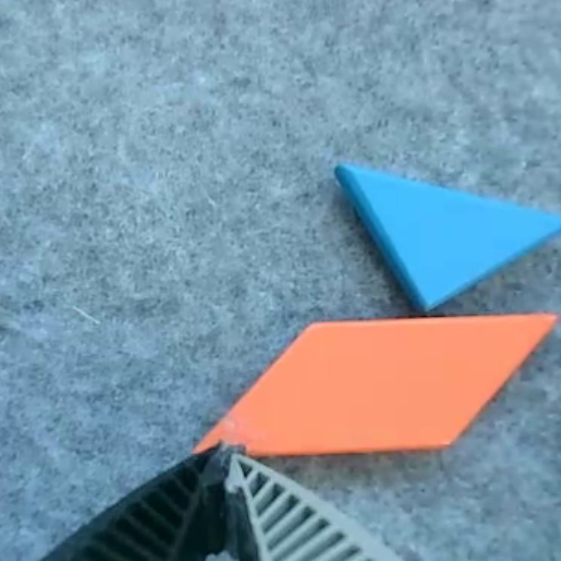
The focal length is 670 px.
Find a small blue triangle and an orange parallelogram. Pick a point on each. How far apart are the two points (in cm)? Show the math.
Small blue triangle: pixel (443, 238), depth ≈ 13.0 cm
Orange parallelogram: pixel (361, 386), depth ≈ 12.7 cm
Gap in the image plane ≈ 3.3 cm
Depth gap = 13.0 - 12.7 = 0.3 cm
Straight-line distance = √(gap in the image plane² + depth gap²) = √(3.3² + 0.3²) = 3.3 cm
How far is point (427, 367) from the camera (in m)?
0.127
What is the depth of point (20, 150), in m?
0.141
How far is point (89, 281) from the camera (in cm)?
13.8
